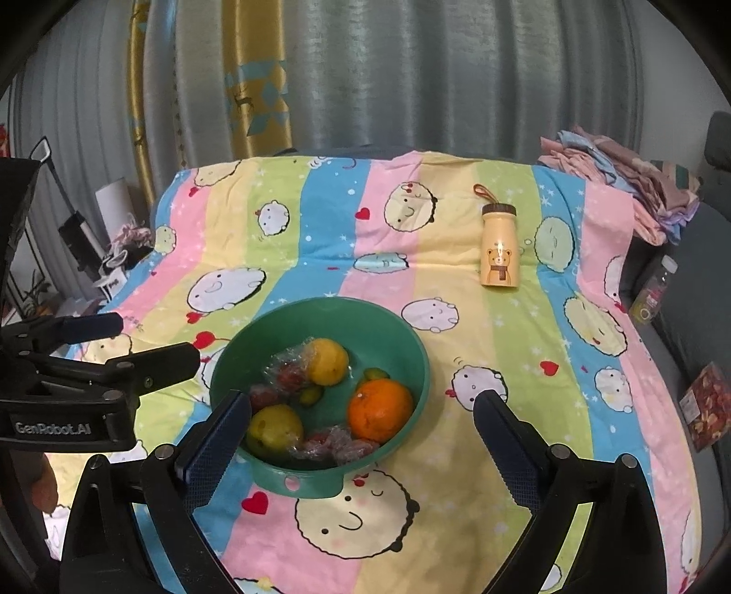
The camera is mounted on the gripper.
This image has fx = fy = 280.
Relative to the camera, is the orange at (380, 410) nearer than the curtain at (411, 77)? (yes/no) yes
How far away from the viewer does point (441, 352) sit? approximately 344 millimeters
Work out how far point (472, 254) is from the camera's viewpoint. approximately 493 millimeters
